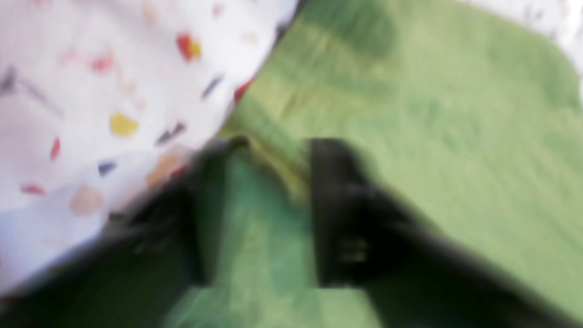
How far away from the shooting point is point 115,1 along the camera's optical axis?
149mm

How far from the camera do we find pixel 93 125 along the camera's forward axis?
143 millimetres

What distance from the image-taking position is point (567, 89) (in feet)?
0.89

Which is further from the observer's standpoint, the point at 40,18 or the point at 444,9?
the point at 444,9

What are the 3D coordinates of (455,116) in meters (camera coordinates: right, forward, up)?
(0.100, 0.221, 0.029)

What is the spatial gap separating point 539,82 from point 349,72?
0.16 meters

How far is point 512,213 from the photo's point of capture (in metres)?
0.24

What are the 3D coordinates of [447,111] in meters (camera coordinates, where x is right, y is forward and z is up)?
(0.094, 0.218, 0.032)

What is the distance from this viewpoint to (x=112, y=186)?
0.475 ft

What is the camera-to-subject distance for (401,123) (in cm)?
20.5

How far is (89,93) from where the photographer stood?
0.14m

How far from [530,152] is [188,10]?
0.792 feet

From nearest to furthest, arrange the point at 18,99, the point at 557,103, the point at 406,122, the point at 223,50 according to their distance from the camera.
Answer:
the point at 18,99
the point at 223,50
the point at 406,122
the point at 557,103

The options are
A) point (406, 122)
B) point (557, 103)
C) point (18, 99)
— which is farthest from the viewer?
point (557, 103)

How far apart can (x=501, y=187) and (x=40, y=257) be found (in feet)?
0.86

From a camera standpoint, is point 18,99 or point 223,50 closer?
point 18,99

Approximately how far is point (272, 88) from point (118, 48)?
71 millimetres

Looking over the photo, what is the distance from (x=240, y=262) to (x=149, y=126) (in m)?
0.07

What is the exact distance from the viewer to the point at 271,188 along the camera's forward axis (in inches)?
6.34

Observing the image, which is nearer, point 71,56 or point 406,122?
point 71,56

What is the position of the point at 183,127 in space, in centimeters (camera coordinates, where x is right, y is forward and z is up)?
(-4.9, 15.8, 1.6)

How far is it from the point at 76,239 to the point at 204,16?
114 mm

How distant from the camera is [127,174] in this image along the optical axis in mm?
147
